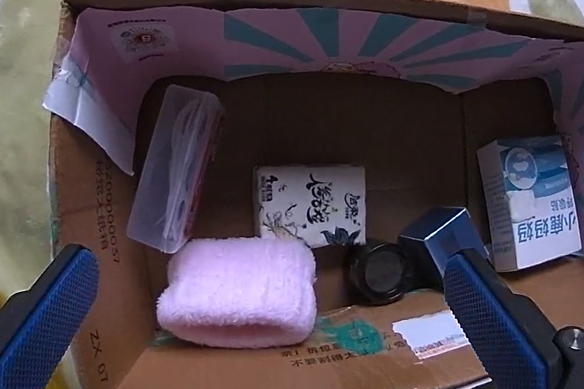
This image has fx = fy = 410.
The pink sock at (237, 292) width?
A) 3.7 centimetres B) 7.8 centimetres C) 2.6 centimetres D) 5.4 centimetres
B) 7.8 centimetres
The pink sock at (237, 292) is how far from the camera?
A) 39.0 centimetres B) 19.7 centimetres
B) 19.7 centimetres
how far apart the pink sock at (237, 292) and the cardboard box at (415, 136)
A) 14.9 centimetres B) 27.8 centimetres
A) 14.9 centimetres
